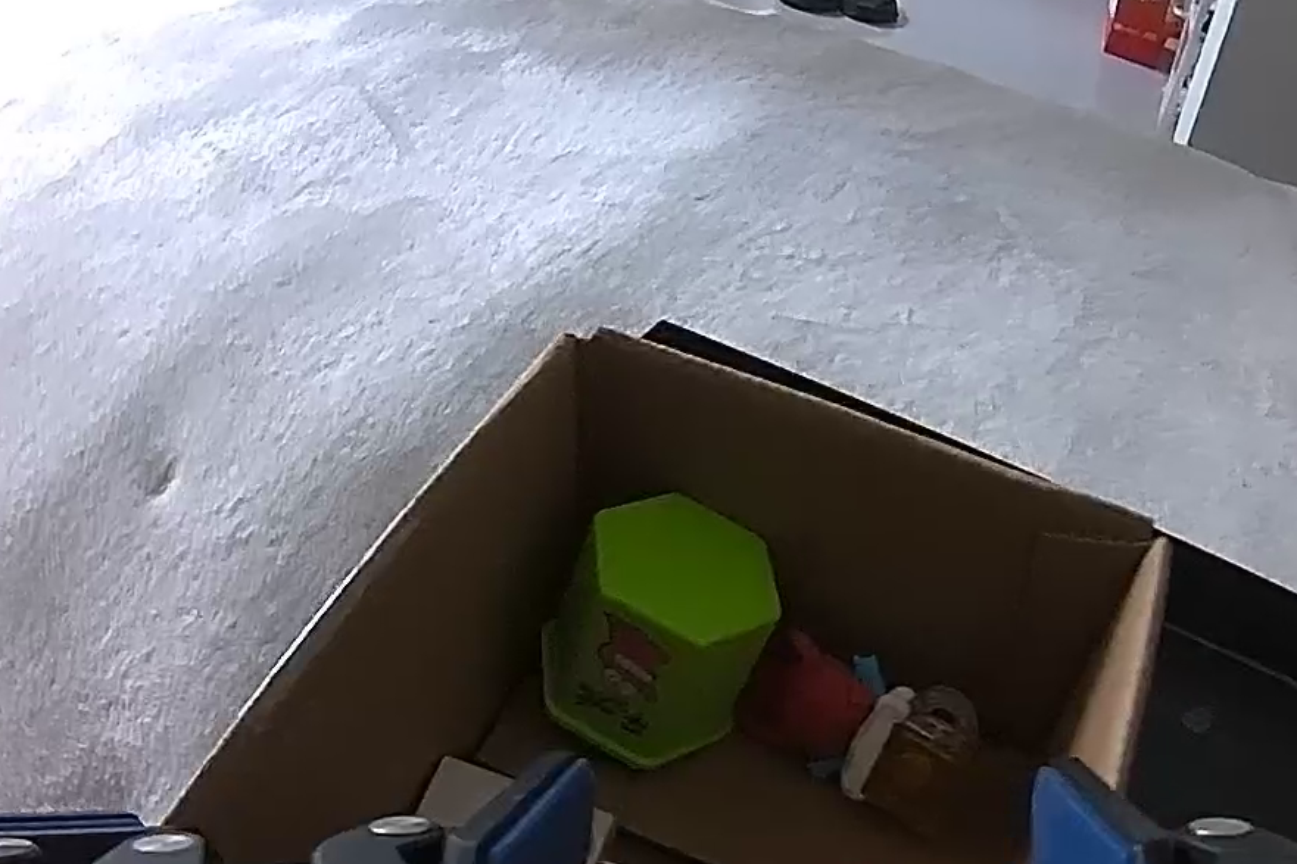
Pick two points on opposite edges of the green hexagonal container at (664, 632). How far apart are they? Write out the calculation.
Physical size ≈ 6.7 cm
Edge pixels: (605, 756), (712, 511)
Size in pixels = sqrt((712 - 605)^2 + (756 - 511)^2) = 267 px
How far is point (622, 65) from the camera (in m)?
0.63
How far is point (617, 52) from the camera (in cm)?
64.5
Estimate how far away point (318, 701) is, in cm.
19.2
